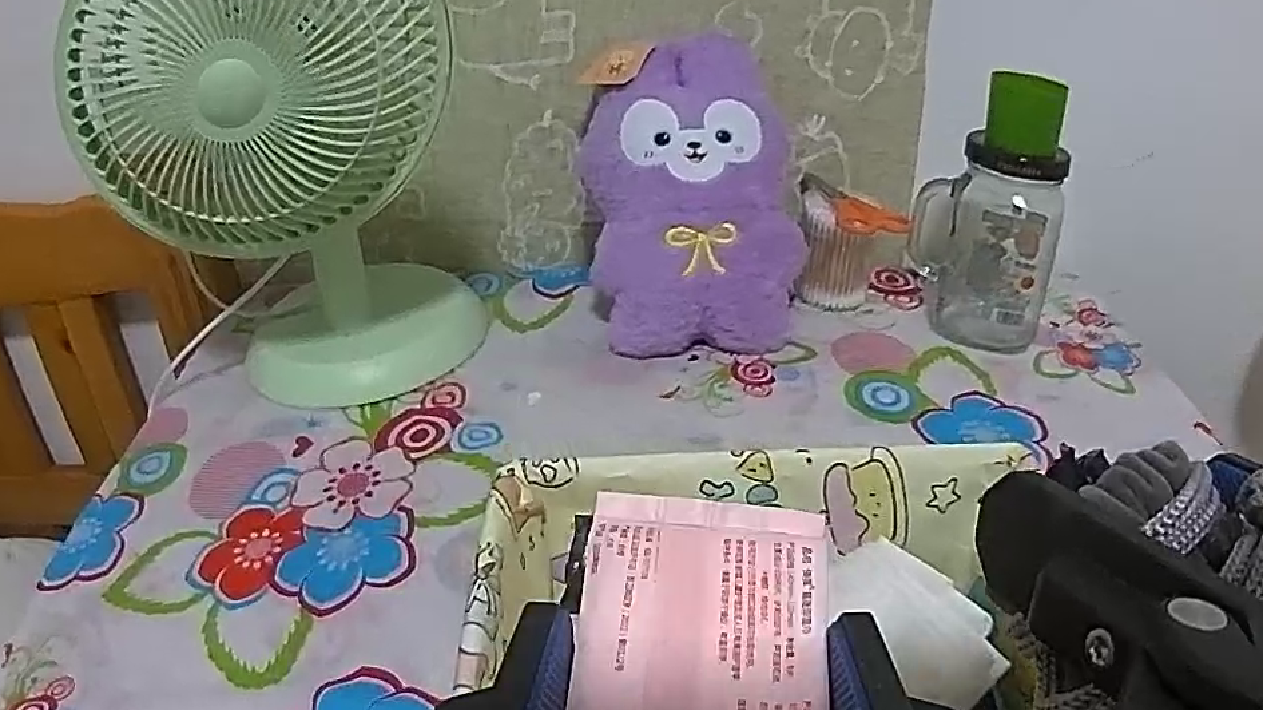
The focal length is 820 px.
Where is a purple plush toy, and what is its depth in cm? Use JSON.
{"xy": [691, 199], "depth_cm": 49.5}
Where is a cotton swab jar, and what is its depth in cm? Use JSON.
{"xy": [838, 253], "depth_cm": 56.2}
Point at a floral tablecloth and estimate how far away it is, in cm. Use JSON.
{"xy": [310, 540], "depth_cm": 38.0}
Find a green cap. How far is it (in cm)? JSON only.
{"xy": [1027, 114], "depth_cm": 45.9}
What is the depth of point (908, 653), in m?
0.252
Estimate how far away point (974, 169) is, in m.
0.496
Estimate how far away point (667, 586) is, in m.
0.126
